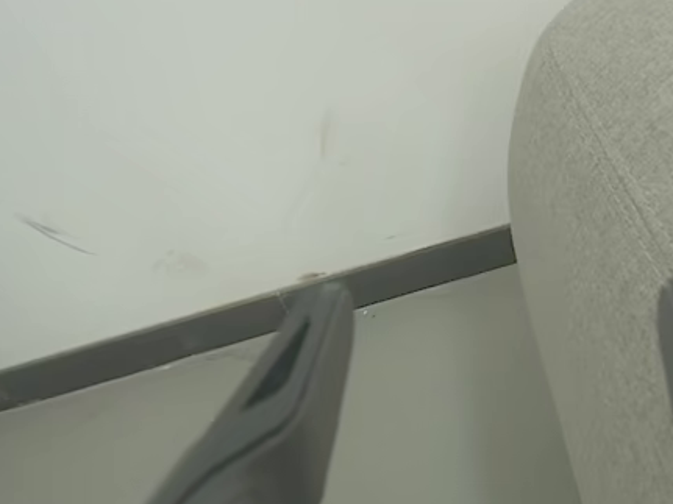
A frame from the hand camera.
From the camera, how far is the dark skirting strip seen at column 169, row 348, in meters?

0.82 m

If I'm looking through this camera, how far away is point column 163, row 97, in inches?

27 in

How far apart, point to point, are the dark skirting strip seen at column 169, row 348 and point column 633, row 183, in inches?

25 in

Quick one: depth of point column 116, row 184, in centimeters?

72 cm

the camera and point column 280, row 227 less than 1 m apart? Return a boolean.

true

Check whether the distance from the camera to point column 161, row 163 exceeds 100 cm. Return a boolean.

false

